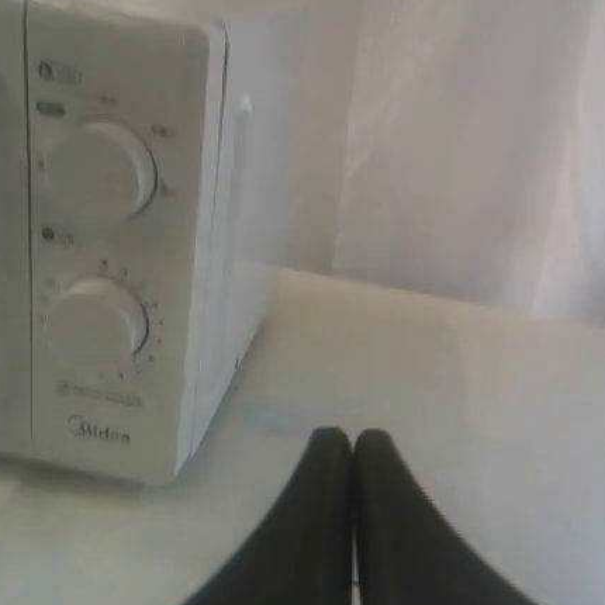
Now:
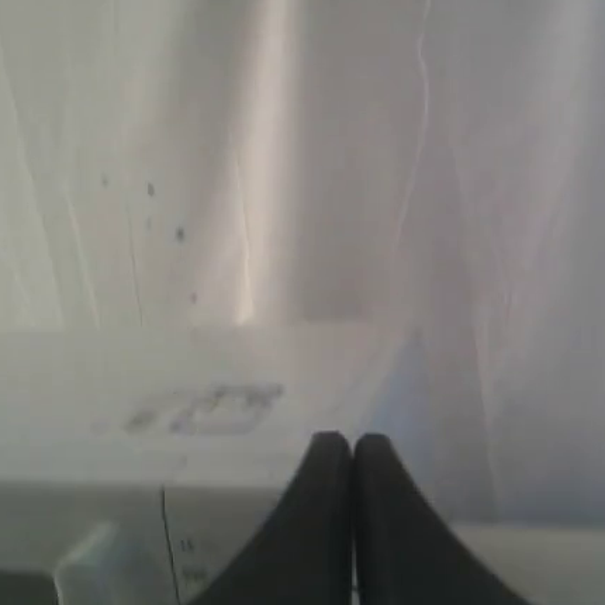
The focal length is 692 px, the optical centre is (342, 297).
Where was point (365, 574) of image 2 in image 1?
on the gripper
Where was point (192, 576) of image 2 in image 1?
[46, 107]
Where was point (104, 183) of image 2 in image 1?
out of view
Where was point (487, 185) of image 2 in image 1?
out of view
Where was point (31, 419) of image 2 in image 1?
out of view
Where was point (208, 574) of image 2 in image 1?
[65, 107]
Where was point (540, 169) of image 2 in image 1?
out of view
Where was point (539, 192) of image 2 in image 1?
out of view
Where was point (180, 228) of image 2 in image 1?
out of view
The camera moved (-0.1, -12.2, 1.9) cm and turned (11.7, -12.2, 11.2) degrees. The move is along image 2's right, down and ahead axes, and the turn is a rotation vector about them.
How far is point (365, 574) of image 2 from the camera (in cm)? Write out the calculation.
In image 1: it moves with the camera, so can't triangulate
Estimated depth ~ 8.2 cm
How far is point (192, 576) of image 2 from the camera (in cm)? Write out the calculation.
In image 1: (46, 107)
Lens distortion: small
Without the rotation = (46, 107) rotated by (-11.7, 12.2, -11.2) degrees = (198, 301)
Shift in y = 301 - 576 = -275 px
Pixels from centre = 301 - 297 = 4 px
Depth = (focal length * move down - pixels from centre * move ahead) / shift = (692 * (-12.2) - 4 * 1.9) / (-275) = (-8442.4 - 7.6) / (-275) = -8450 / (-275) = 30.7 cm
